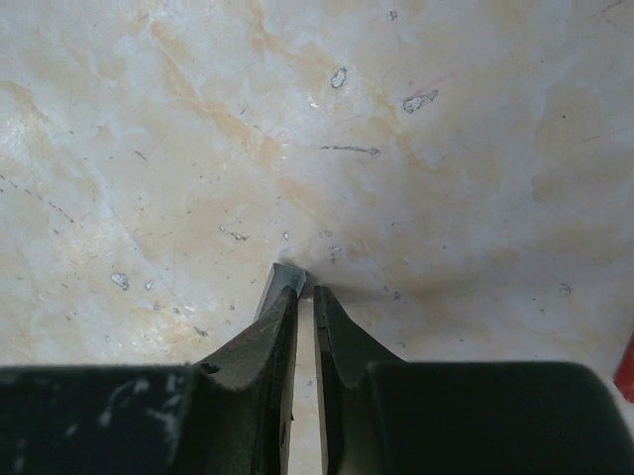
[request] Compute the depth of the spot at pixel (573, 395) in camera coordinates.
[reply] 0.033 metres.
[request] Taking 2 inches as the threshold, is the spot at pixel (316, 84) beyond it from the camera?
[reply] Yes.
